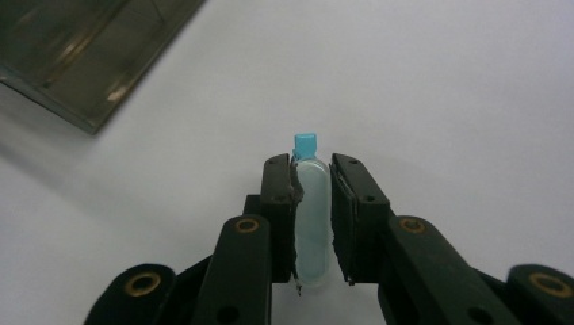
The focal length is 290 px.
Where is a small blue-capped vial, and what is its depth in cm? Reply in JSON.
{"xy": [313, 207], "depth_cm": 9.7}
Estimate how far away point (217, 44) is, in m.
0.153
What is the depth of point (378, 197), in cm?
7.7
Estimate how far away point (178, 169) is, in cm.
13.3
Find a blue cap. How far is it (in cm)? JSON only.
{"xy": [305, 138], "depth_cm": 9.8}
